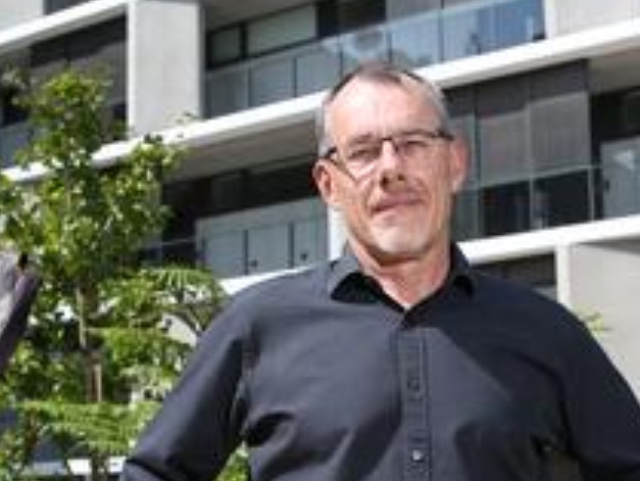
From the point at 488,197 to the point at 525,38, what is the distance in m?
2.62

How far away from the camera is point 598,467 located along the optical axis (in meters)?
2.60

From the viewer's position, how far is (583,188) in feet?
74.1

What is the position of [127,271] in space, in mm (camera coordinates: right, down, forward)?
(-1337, 213, 10174)

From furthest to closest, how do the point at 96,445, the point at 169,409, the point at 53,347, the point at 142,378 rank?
the point at 53,347, the point at 142,378, the point at 96,445, the point at 169,409

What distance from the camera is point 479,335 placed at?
8.30 feet

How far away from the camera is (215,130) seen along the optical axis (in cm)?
2648

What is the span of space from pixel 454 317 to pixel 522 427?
0.75 ft

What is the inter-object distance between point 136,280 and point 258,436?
6.75 metres

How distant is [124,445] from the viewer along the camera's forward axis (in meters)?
6.34

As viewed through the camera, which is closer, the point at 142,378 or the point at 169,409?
the point at 169,409

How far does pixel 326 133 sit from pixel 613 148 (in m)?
21.3

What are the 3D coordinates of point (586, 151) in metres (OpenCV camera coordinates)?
(4.10, -1.36, 22.60)

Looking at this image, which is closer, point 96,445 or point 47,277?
point 96,445

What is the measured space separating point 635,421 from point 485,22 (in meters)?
21.9

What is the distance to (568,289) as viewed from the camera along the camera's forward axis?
72.1ft

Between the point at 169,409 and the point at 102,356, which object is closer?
the point at 169,409

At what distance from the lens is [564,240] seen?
22261 millimetres

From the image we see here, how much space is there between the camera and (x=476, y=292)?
262 centimetres

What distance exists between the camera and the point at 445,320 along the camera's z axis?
100 inches

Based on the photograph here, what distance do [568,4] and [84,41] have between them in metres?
10.4

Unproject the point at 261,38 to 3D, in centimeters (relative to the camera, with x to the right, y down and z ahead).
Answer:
(-115, -399, 2908)

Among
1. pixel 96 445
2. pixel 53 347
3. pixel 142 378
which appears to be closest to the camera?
pixel 96 445
